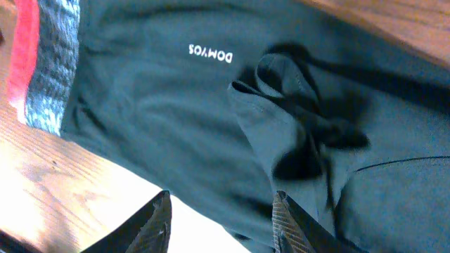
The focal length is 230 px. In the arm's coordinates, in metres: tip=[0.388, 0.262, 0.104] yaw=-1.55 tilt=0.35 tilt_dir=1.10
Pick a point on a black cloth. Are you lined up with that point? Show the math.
Black cloth: at (205, 136)
Going straight down, the gripper lands at: (259, 141)
Gap right in the image ~ -0.052 m
Gap up in the image ~ -0.007 m (measured parallel to the ground, though from here the point appears above the landing spot)
Image right, in the arm's axes = (cos(yaw), sin(yaw)) = (cos(-1.55), sin(-1.55)) = (0.021, -1.000)
Image up, in the arm's axes = (-sin(yaw), cos(yaw)) = (1.000, 0.021)
Move = gap right * image right + gap up * image up = -0.052 * (0.021, -1.000) + (-0.007) * (1.000, 0.021) = (-0.008, 0.052) m
Goal = tip + move = (0.388, 0.262) + (-0.008, 0.052) = (0.380, 0.314) m
Length of the move = sqrt((-0.008)**2 + 0.052**2) = 0.053 m
Lined up (within 0.02 m)? 0.053 >= 0.02, so no
